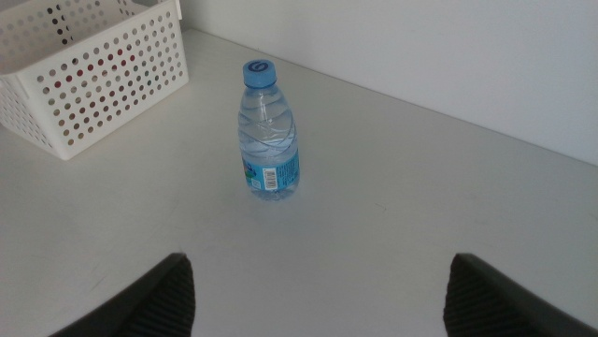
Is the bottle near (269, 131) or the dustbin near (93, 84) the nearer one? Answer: bottle
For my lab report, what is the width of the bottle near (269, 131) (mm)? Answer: 61
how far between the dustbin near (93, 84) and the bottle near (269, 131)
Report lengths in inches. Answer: 10.6
